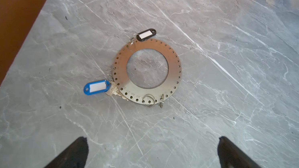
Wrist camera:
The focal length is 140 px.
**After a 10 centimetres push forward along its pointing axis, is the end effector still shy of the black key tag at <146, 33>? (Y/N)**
Y

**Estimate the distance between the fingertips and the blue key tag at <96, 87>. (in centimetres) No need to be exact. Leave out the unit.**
19

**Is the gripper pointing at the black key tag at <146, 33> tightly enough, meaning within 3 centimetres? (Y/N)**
Y

